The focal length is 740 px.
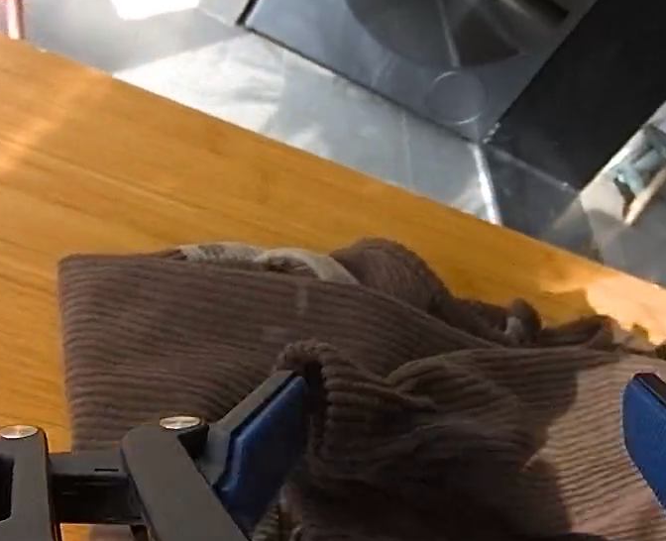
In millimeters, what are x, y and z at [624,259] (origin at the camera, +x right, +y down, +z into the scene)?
(694, -21, 1680)

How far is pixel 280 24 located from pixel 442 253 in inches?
47.65

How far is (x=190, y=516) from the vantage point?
8.2 cm

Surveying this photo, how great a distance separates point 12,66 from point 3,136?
4.3 cm

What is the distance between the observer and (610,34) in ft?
4.754

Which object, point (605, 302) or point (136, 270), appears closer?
point (136, 270)

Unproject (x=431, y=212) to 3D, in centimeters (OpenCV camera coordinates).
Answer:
(5.0, -2.9, 37.2)

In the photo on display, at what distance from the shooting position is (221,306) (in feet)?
0.711

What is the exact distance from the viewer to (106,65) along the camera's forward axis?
1182mm

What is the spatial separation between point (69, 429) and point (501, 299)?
22.2 cm

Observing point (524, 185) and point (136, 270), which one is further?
point (524, 185)

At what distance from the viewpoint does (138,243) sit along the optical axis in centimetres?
25.7

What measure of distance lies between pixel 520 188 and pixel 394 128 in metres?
0.335

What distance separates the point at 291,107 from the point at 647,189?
96.9cm

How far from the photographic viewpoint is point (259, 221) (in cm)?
29.9

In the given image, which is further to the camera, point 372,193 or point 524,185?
point 524,185

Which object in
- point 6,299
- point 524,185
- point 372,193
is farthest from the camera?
point 524,185

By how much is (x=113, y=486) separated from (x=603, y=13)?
1.552 metres

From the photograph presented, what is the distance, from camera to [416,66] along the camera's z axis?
1.505 m

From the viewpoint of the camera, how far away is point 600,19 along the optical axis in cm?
142.3

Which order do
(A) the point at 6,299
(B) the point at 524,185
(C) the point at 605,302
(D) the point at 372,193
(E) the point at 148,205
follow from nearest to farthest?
(A) the point at 6,299, (E) the point at 148,205, (D) the point at 372,193, (C) the point at 605,302, (B) the point at 524,185

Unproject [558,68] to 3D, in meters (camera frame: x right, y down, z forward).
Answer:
(0.482, -0.436, 1.511)

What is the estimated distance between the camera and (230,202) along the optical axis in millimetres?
297
